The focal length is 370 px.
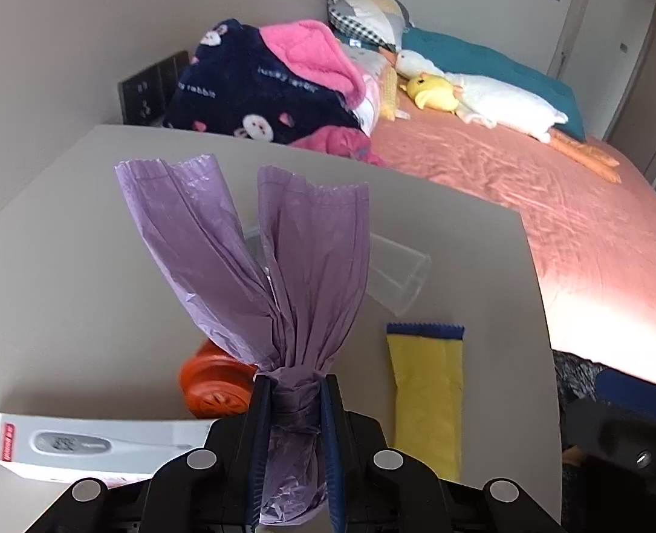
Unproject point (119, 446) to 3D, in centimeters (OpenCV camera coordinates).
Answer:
(-8.9, 7.6, 12.8)

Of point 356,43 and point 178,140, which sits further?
point 356,43

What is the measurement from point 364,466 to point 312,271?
0.084m

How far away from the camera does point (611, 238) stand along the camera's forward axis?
3.117 ft

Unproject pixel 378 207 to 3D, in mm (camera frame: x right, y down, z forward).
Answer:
(43, -50, 314)

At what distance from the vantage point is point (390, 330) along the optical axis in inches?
8.39

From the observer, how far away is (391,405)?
194mm

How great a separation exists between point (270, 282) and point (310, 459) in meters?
0.062

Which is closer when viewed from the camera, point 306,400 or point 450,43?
point 306,400

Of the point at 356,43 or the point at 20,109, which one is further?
the point at 356,43

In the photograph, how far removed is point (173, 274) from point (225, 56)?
447mm

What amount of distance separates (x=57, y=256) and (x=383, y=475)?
0.272 meters

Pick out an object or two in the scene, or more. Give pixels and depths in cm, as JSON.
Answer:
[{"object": "purple bag", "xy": [279, 295], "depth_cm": 12.9}]

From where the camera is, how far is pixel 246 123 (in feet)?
1.503

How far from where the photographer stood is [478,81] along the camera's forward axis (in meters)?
1.316

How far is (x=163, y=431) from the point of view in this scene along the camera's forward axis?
138mm

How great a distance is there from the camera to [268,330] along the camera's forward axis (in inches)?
4.79

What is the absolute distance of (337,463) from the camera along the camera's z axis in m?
0.075
